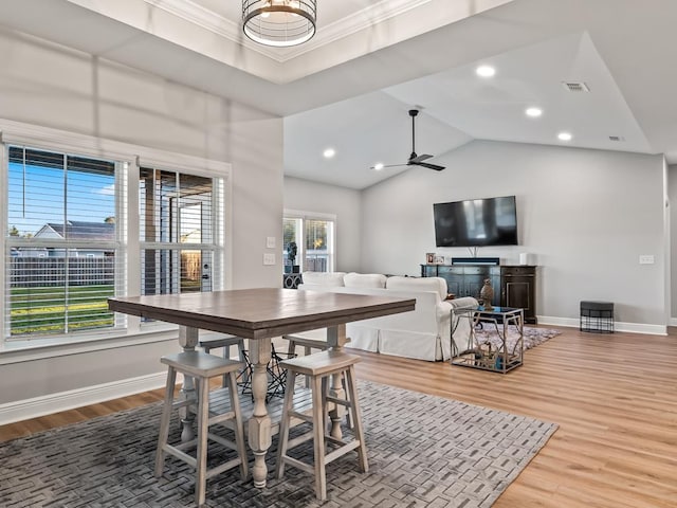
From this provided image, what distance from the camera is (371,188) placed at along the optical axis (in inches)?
404

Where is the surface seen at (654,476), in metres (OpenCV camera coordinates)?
(1.66, 1.17, 2.35)

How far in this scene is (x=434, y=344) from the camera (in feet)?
16.0

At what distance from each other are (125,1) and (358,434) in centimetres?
310

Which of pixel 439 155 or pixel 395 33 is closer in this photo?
pixel 395 33

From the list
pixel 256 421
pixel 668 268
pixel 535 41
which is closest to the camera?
pixel 256 421

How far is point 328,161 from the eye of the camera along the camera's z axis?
845 centimetres

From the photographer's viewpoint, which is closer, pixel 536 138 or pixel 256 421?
pixel 256 421

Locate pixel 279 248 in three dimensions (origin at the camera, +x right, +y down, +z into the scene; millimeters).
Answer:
(-650, -64, 4926)

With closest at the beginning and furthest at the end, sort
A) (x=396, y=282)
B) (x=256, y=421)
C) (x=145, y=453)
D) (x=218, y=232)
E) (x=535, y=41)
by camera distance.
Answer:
(x=256, y=421), (x=145, y=453), (x=535, y=41), (x=218, y=232), (x=396, y=282)

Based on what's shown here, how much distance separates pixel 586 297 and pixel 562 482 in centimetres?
587

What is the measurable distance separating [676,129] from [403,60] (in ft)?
12.4

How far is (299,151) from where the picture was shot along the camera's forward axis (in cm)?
786

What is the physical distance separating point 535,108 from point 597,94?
1.11 m

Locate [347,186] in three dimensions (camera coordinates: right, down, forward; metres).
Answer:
(0.20, -1.51, 10.02)

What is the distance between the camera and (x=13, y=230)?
10.3 feet

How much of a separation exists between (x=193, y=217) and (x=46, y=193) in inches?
47.5

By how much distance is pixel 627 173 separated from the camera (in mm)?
6934

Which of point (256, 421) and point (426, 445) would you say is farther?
point (426, 445)

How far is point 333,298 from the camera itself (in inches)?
103

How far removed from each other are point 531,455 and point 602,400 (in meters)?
1.45

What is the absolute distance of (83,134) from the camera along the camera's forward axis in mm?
3420

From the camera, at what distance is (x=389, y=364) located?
15.7 ft
